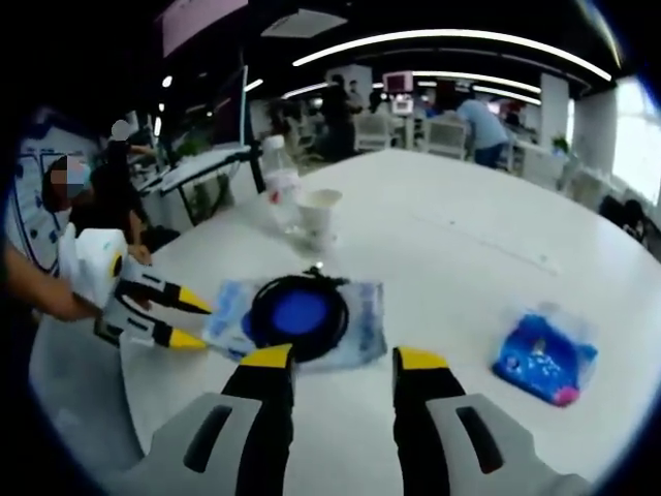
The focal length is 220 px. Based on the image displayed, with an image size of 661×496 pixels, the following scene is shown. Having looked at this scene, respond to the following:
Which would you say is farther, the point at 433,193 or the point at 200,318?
the point at 433,193

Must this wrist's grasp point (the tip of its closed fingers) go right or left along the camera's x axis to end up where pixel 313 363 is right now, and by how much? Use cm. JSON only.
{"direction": "left", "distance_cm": 3.8}

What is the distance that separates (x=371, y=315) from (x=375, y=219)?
0.231 metres

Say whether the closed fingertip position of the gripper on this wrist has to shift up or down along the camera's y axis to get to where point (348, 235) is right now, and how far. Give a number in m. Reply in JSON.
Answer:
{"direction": "up", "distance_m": 0.084}

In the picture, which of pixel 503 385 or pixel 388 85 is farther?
pixel 388 85

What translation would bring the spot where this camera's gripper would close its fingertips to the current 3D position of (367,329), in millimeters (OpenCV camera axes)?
(15, 23, 82)

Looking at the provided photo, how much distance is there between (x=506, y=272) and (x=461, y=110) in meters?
2.359

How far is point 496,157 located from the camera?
1.851 meters

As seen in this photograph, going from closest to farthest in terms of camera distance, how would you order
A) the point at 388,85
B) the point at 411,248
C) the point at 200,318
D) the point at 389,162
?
the point at 200,318, the point at 411,248, the point at 389,162, the point at 388,85

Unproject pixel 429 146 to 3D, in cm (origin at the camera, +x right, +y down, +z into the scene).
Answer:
(99.4, -118.6, 211.8)

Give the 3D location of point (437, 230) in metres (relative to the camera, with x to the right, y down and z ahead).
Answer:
(0.171, -0.037, 0.361)

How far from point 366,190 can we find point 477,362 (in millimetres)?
458

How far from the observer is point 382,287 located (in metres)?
0.266

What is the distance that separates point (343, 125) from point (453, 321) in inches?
135.62

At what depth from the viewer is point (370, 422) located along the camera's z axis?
0.143m

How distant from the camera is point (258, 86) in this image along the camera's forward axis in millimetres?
3750

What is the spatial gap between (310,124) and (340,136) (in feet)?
2.610

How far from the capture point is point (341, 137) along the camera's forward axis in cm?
313.9

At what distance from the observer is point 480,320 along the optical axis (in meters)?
0.207

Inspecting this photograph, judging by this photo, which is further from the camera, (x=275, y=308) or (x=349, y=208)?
(x=349, y=208)

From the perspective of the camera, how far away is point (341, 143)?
3185 mm

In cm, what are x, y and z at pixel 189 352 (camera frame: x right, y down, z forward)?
(-18.7, 12.5, 20.2)

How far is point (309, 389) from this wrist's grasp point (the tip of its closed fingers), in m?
0.095

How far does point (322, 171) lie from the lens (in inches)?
28.39

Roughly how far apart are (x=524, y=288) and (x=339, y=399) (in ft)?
0.928

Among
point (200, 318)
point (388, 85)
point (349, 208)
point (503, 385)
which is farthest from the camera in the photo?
point (388, 85)

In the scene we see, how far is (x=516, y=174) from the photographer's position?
207.2 cm
